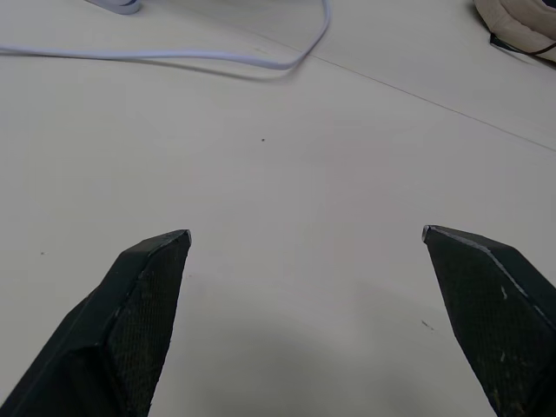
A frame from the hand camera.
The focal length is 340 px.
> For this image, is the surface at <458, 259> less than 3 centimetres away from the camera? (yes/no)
No
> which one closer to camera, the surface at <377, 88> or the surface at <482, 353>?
Looking at the surface at <377, 88> and the surface at <482, 353>, the camera sits closer to the surface at <482, 353>.
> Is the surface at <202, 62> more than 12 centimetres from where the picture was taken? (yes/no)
Yes
